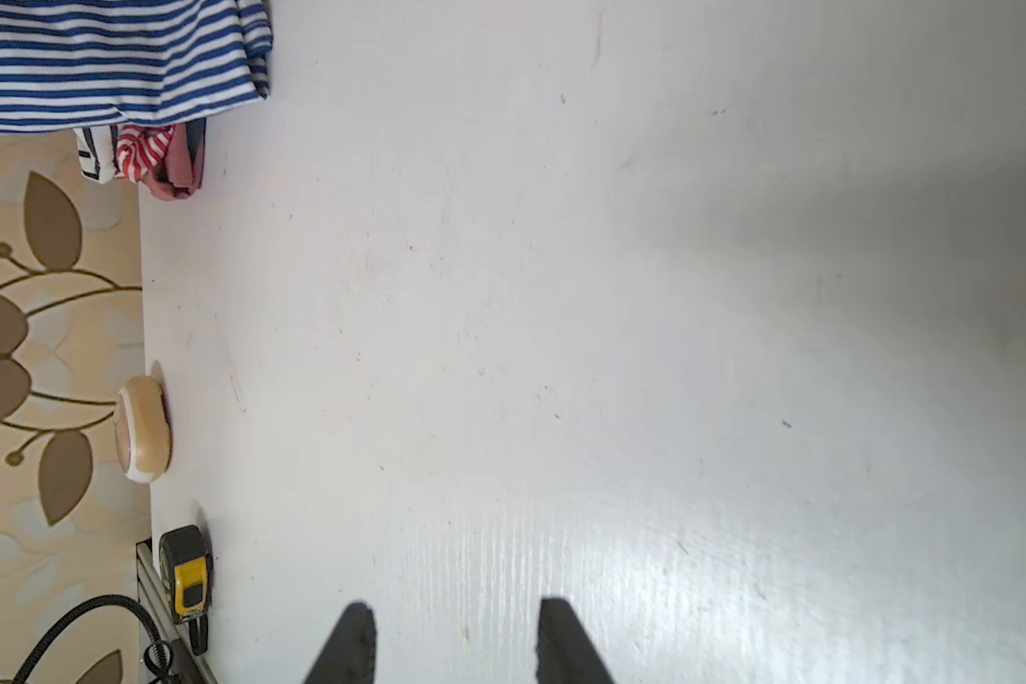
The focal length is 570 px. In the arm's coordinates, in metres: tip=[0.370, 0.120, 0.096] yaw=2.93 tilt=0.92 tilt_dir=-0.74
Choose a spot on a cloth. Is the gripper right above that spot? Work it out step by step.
Cloth: at (97, 18)
Where the gripper would land: (698, 505)
Offset right in the picture: about -0.377 m
Offset up in the picture: about 0.220 m
Picture right, in the arm's axes = (cos(yaw), sin(yaw)) = (cos(2.93), sin(2.93)) = (-0.978, 0.210)
Picture up, in the arm's axes = (-sin(yaw), cos(yaw)) = (-0.210, -0.978)
Move = offset right * picture right + offset up * picture up = -0.377 * (-0.978, 0.210) + 0.220 * (-0.210, -0.978) = (0.323, -0.294) m
Goal = tip + move = (0.370, 0.120) + (0.323, -0.294) = (0.693, -0.174) m
Distance to move = sqrt(0.323^2 + (-0.294)^2) = 0.437 m
Lined up (within 0.02 m)? 0.437 >= 0.02, so no
